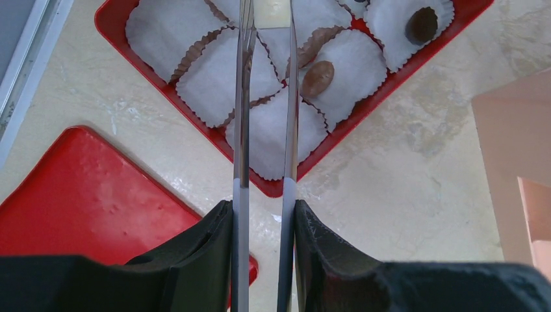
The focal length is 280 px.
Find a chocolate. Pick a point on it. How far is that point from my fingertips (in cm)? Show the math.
Where the fingertips would meet: at (265, 206), depth ≈ 14.8 cm
Chocolate: at (318, 77), depth ≈ 26.3 cm
Ahead = object depth − fingertip depth = 26.3 − 14.8 = 11.5 cm
Right of the fingertips ≈ 4.4 cm
Down from the fingertips ≈ -10.1 cm
Total distance = √(ahead² + right² + down²) = √(11.5² + 4.4² + (-10.1)²) = 15.9 cm
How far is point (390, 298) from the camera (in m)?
0.034
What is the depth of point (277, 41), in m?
0.256
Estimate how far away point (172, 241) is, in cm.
8.8
